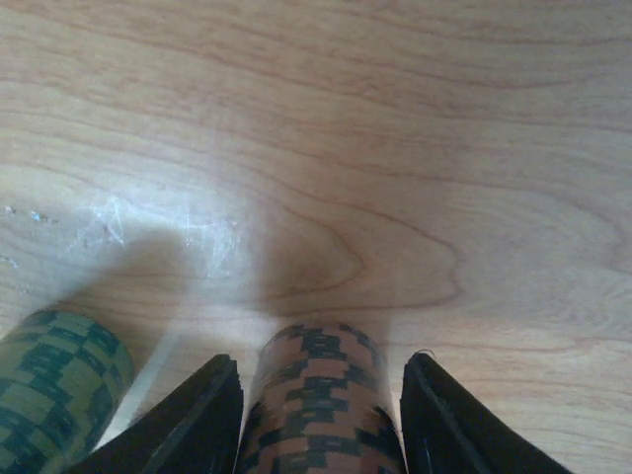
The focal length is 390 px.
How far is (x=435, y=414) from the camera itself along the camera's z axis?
6.4 centimetres

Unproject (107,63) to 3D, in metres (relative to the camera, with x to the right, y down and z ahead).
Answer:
(-0.049, -0.040, 0.089)

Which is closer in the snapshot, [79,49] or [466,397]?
[466,397]

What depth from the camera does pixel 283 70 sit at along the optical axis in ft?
0.290

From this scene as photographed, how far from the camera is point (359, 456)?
7.1 cm

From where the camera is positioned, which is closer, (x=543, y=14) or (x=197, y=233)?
(x=543, y=14)

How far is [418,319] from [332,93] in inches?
2.65

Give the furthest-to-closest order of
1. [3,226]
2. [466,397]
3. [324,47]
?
1. [3,226]
2. [324,47]
3. [466,397]

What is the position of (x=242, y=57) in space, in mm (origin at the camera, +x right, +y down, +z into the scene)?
(-17, -41, 88)

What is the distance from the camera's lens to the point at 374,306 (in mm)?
112

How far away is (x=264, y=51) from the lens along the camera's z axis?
0.285 feet

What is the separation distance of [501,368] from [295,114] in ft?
0.320

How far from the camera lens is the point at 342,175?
0.097 metres

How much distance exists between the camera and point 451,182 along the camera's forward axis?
0.097m

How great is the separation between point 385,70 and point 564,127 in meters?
0.045

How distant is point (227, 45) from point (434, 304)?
0.086 meters

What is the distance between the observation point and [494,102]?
0.293 feet

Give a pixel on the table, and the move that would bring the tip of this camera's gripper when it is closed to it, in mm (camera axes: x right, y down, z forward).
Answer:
(396,149), offset (18, -55, -1)
